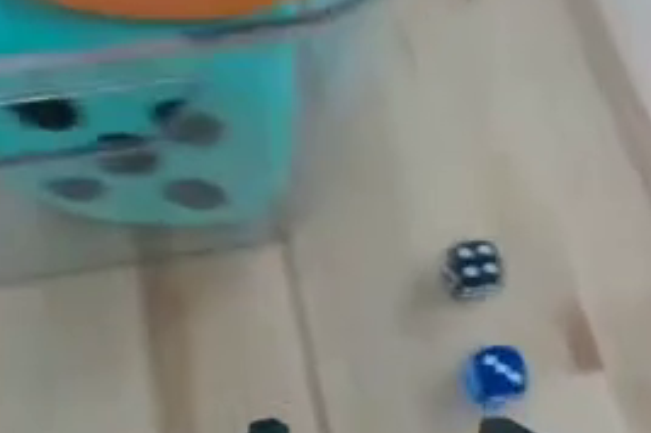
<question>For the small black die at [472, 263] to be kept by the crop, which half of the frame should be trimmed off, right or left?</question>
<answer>left</answer>
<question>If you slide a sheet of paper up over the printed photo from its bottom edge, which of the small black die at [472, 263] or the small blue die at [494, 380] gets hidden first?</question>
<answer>the small blue die</answer>
